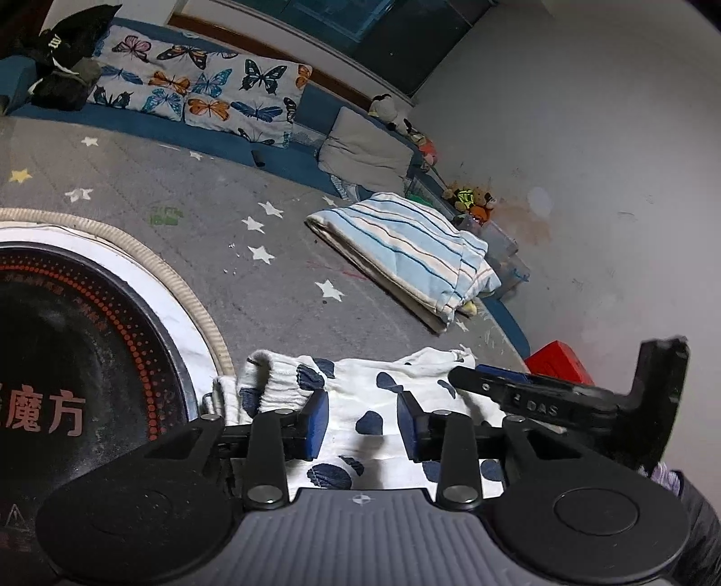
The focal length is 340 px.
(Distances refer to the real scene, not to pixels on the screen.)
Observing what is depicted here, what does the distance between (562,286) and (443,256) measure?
1504mm

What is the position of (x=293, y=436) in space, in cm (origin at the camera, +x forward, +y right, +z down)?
(9.8, -2.2, 3.7)

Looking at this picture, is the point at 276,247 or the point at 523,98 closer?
the point at 276,247

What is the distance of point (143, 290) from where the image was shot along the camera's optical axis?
0.189 m

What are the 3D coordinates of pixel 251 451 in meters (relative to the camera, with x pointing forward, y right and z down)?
(0.078, -0.029, 0.034)

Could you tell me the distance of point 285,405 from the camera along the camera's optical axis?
147 millimetres

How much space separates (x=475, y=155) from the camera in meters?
2.015

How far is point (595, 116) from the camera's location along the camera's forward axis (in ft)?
4.480

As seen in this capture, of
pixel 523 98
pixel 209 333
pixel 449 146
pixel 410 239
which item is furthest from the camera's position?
pixel 449 146

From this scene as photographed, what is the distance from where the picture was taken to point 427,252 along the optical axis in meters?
0.400

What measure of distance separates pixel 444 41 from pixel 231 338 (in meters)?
3.163

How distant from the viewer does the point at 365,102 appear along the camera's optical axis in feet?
6.429

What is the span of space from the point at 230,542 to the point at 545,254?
1.935 m

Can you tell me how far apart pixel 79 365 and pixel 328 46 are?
2.589 meters

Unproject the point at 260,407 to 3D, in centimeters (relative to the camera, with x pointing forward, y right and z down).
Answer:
(14.3, -4.6, 4.1)

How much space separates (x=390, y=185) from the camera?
192.0 cm

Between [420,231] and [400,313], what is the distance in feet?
0.413

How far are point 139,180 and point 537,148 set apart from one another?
2113mm

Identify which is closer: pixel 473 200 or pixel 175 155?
pixel 175 155

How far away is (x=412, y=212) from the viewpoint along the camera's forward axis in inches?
18.45

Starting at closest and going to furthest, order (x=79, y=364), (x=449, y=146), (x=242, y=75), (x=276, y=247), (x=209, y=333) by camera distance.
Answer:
(x=79, y=364)
(x=209, y=333)
(x=276, y=247)
(x=242, y=75)
(x=449, y=146)

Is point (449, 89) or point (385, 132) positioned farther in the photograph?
point (449, 89)

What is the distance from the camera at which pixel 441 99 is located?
7.428ft
